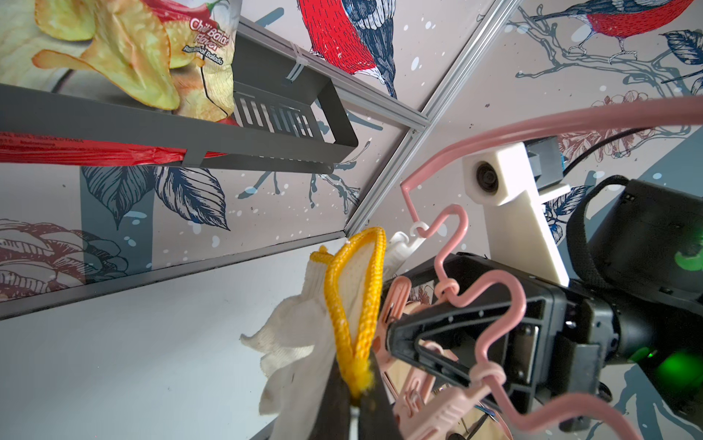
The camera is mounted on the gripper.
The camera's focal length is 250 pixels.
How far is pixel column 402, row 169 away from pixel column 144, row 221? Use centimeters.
My estimate is 63.2 cm.

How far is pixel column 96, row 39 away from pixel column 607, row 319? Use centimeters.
My estimate is 32.2 cm.

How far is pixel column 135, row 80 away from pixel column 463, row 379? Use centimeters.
My estimate is 25.3 cm.

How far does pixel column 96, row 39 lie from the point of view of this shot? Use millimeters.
The depth is 150 mm.

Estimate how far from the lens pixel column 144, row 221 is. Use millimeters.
Its depth is about 421 mm.

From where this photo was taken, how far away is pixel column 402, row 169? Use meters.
The depth is 0.763 m.

